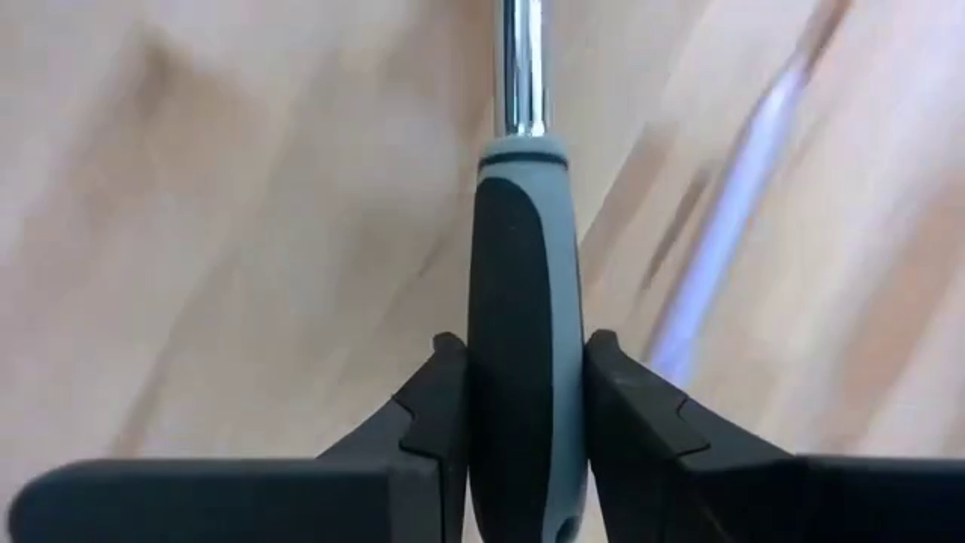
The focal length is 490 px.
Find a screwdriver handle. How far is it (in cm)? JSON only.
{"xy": [528, 457], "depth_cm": 8.5}
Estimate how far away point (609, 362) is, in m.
0.090
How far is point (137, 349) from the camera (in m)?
0.127
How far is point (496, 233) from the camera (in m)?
0.092
